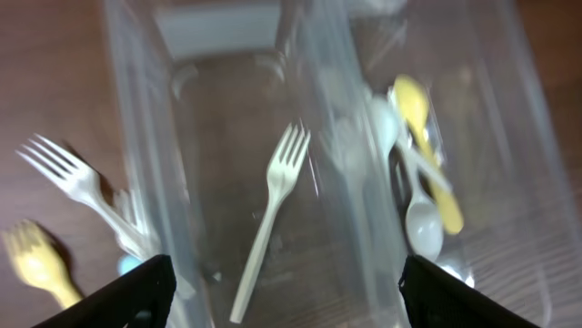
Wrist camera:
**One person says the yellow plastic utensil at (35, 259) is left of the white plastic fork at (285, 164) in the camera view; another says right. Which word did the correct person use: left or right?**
left

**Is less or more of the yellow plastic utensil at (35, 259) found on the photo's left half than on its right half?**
more

